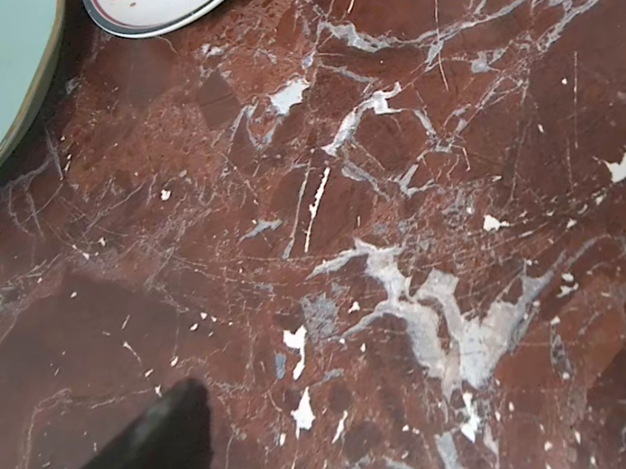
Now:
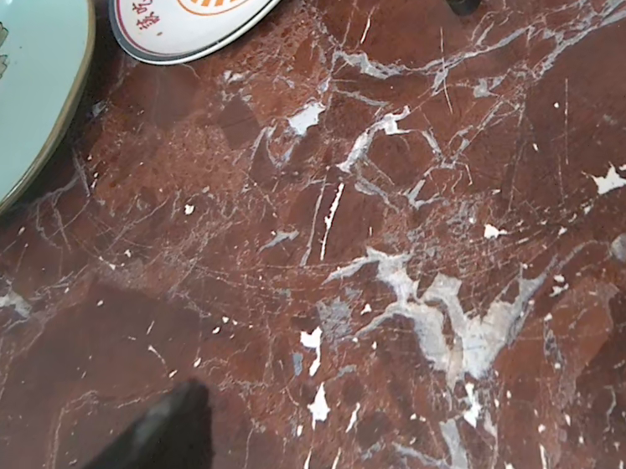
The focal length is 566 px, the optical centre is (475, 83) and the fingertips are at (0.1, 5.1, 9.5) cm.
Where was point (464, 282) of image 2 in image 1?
[462, 279]
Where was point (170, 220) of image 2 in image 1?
[146, 206]
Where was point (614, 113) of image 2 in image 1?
out of view
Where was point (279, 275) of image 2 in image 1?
[261, 268]
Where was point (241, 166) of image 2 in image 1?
[220, 148]
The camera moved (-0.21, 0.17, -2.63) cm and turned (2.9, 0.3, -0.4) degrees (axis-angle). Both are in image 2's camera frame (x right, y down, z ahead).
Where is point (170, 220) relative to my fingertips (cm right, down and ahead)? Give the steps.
In image 1: (146, 206)
Lens distortion: small
Without the rotation = (146, 206) rotated by (-2.9, -0.3, 0.4) degrees = (137, 234)
Shift in x = 137 − 170 = -33 px
Pixels from centre = 137 − 475 = -338 px
Depth = (focal length × move right − pixels from centre × move ahead) ÷ shift = (566 × (-0.21) − (-338) × (-2.63)) ÷ (-33) = (-118.86 − 888.94) ÷ (-33) = -1007.8 ÷ (-33) = 30.5 cm
Right of the camera ≈ -16.4 cm
Down from the camera ≈ 6.9 cm
From the fingertips = (right, down, depth) − fingertips = (-16.4, 6.9, 30.5) − (0.1, 5.1, 9.5) = (-16.5, 1.8, 21.0) cm
Between the fingers? no
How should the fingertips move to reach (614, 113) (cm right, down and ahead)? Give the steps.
In image 1: out of view, so can't triangulate
Depth by eye ≈ 22.6 cm
Right of the camera = (x − centre x) × depth ÷ focal length = (614 − 475) × 22.6 ÷ 566 = 5.6 cm
Down from the camera = (y − centre y) × depth ÷ focal length = (113 − 83) × 22.6 ÷ 566 = 1.2 cm
From the fingertips = (right, down, depth) − fingertips = (5.6, 1.2, 22.6) − (0.1, 5.1, 9.5) = (5.5, -3.9, 13.1) cm
Between the fingers? no
